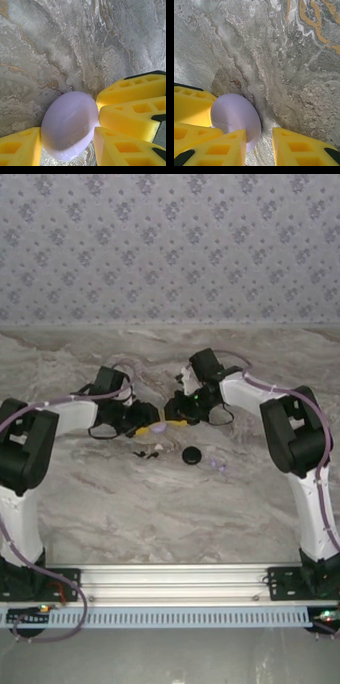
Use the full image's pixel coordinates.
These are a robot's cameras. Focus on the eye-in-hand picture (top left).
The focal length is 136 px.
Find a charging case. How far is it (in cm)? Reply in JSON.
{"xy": [69, 124], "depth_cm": 8.1}
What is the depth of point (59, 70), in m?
0.094
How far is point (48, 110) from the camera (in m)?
0.088
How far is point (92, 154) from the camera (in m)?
0.155
